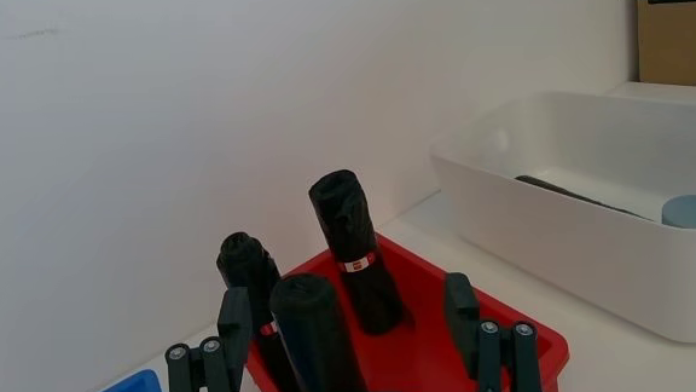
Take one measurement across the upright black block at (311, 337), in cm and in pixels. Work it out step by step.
True size ≈ 3.8 cm
Endpoints: (285, 346), (346, 327)
Apparent size = sqrt((346 - 285)^2 + (346 - 327)^2) = 64 px
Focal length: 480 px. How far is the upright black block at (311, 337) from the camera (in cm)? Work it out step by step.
Distance = focal length * true size / apparent size = 480 * 3.8 / 64 = 28.5 cm
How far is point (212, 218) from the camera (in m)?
0.525
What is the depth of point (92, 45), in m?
0.439
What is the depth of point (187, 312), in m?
0.531
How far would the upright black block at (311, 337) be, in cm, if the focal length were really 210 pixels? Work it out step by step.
Distance = focal length * true size / apparent size = 210 * 3.8 / 64 = 12.5 cm
